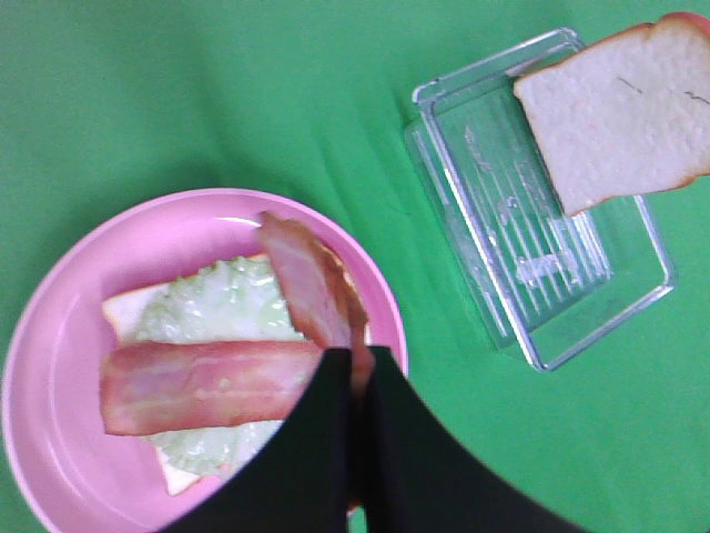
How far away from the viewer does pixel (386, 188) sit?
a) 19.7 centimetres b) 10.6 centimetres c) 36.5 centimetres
c

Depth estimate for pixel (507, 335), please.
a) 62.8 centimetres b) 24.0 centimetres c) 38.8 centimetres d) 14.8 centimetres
c

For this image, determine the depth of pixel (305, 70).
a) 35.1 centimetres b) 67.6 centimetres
a

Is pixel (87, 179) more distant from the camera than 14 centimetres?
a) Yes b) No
a

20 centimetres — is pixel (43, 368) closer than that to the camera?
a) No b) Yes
a

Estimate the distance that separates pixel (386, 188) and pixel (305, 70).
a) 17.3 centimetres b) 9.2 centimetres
b

